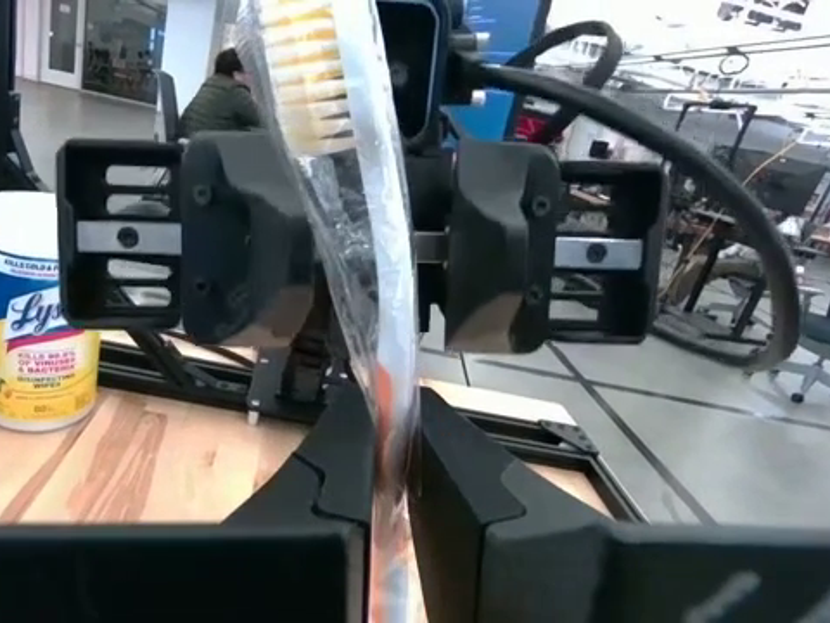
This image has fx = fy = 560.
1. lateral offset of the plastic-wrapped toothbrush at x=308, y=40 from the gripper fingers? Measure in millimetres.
That's 14 mm to the left.
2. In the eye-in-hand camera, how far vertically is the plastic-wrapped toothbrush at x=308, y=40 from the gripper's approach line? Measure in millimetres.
Offset is 64 mm up.
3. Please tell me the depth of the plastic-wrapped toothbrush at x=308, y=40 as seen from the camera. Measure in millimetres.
It's 86 mm away.
